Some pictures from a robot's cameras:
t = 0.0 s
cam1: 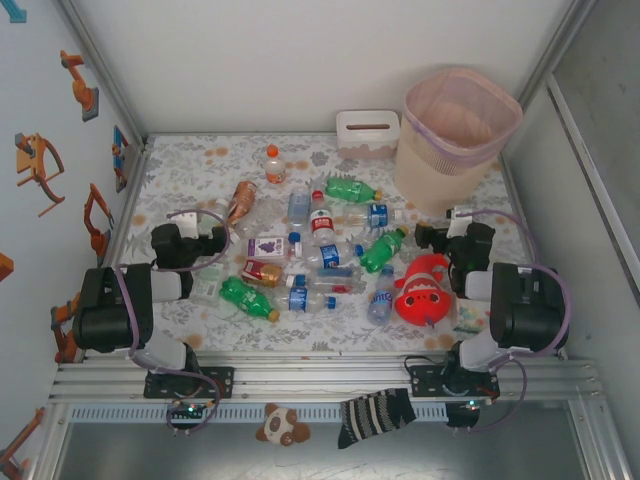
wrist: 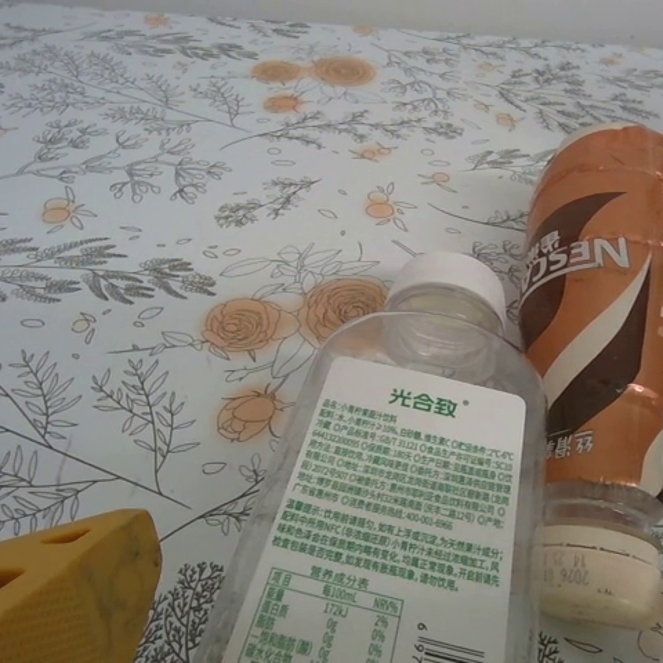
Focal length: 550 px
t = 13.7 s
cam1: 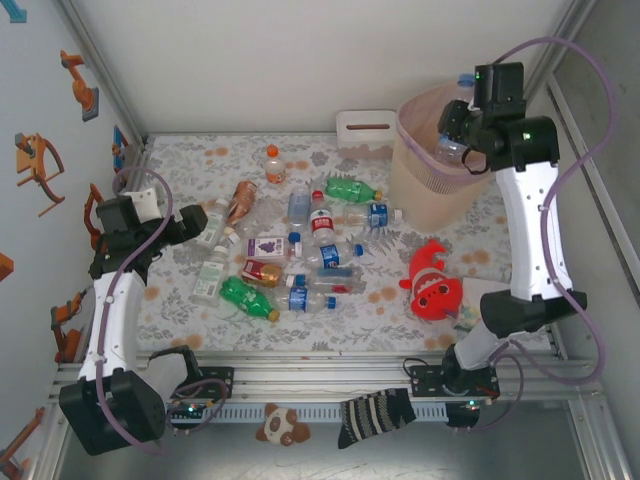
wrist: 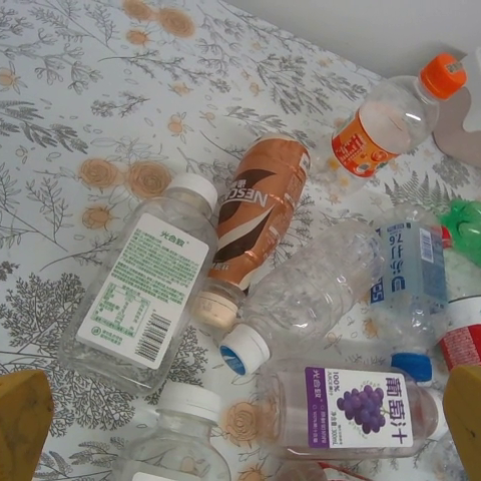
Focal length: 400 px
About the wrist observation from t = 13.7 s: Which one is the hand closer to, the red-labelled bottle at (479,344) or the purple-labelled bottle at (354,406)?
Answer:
The answer is the purple-labelled bottle.
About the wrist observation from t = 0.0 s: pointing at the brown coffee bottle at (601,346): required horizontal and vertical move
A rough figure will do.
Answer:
Move 5 cm right and 0 cm up.
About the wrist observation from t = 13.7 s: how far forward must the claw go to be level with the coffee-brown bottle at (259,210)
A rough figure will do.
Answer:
The coffee-brown bottle at (259,210): 21 cm.
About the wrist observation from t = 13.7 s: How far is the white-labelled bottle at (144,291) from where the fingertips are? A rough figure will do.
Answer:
Estimated at 17 cm.
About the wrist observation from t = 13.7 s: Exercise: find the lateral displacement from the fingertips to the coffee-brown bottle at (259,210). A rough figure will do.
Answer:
I'd say 1 cm right.
